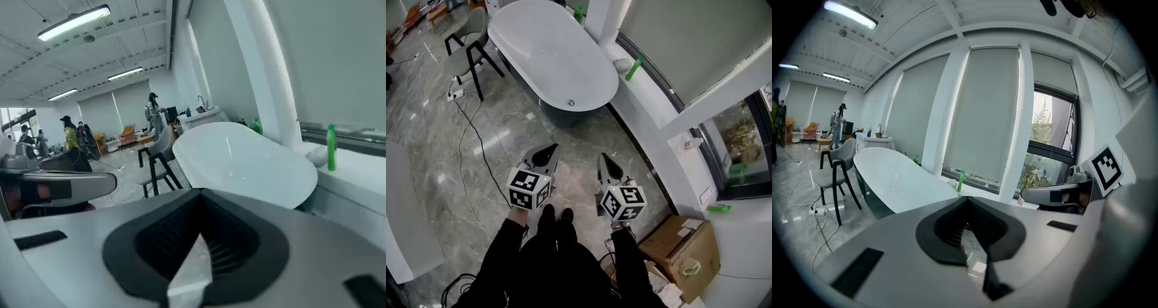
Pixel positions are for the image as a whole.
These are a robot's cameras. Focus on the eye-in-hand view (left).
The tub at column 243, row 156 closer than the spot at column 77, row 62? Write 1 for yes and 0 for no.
1
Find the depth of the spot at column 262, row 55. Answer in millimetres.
About 767 mm.
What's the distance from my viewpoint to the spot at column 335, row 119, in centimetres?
About 62.2 cm.
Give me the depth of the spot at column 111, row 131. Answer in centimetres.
About 433.2 cm.
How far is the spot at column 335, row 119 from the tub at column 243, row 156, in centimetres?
About 82.2 cm.
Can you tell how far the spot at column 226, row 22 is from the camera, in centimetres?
About 113.0 cm.
